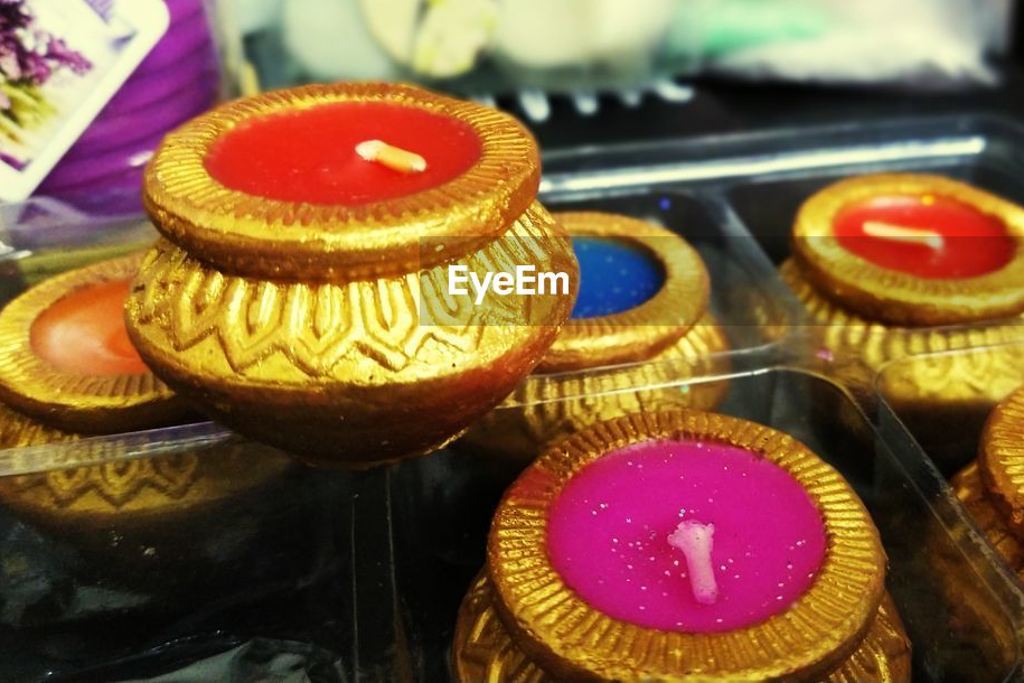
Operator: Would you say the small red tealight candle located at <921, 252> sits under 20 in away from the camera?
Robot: Yep
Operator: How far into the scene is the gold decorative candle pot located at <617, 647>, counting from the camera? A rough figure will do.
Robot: Roughly 18 cm
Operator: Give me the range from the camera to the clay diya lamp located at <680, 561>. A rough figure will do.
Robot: Roughly 19 cm
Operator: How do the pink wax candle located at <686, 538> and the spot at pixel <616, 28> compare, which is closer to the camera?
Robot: The pink wax candle located at <686, 538>
